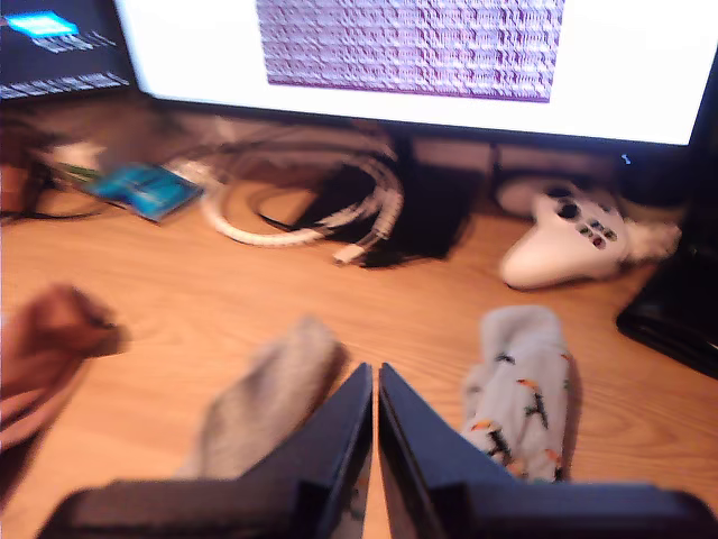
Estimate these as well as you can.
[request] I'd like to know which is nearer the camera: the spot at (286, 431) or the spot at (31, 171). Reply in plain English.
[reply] The spot at (286, 431) is closer.
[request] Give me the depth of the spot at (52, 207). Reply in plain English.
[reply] I'd say 638mm.
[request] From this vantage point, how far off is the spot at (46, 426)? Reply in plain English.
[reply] About 379mm.
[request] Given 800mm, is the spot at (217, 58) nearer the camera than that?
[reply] Yes.
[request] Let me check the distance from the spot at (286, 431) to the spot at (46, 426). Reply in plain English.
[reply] approx 186mm
